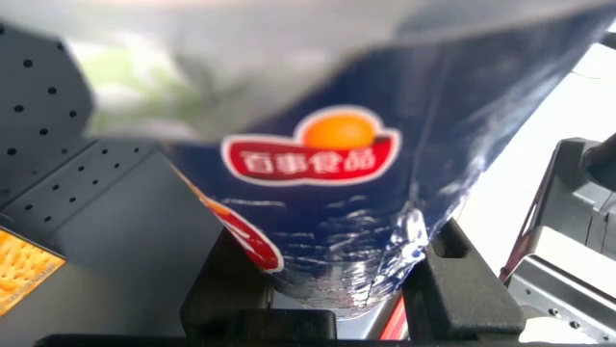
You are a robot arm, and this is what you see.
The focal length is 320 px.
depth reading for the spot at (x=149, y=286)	27.1 cm
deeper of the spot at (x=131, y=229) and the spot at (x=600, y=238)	The spot at (x=600, y=238)
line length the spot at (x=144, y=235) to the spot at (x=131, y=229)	1.5 cm
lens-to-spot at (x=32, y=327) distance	24.9 cm
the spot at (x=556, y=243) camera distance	38.1 cm
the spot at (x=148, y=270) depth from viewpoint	27.8 cm
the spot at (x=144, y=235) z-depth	29.4 cm
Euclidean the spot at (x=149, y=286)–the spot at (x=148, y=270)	1.5 cm
